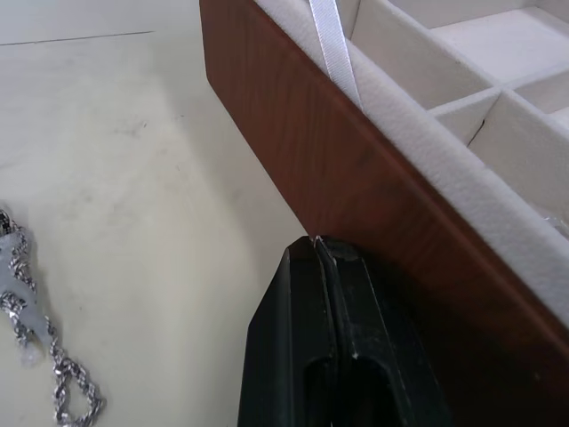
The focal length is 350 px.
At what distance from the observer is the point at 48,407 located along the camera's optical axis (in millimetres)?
80

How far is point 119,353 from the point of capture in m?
0.088

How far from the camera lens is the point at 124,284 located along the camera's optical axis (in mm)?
99

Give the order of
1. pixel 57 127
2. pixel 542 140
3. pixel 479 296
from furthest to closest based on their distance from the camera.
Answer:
pixel 57 127
pixel 542 140
pixel 479 296

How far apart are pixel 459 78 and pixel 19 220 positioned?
5.86 inches

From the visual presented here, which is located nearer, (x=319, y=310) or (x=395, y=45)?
(x=319, y=310)

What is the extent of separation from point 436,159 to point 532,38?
0.205m

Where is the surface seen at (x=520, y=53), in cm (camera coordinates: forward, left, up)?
(19.3, -13.2, 8.9)

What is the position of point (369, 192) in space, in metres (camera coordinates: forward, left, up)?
(0.076, -0.018, 0.004)

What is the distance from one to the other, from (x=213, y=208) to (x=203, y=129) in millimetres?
39

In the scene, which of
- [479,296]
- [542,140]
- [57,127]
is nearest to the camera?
[479,296]

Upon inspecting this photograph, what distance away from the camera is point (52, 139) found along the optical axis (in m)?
0.128

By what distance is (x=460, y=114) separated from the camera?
10.3 centimetres

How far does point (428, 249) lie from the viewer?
0.216 feet

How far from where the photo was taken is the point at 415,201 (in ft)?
0.214

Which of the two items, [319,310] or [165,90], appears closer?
[319,310]

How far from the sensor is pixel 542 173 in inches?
4.18

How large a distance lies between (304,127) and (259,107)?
0.106 feet

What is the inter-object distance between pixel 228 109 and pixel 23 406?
0.116m

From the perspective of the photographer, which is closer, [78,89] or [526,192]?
[526,192]

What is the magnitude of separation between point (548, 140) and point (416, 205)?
6.6 cm

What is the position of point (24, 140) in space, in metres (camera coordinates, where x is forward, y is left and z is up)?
(0.127, 0.096, 0.027)

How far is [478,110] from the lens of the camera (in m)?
0.107
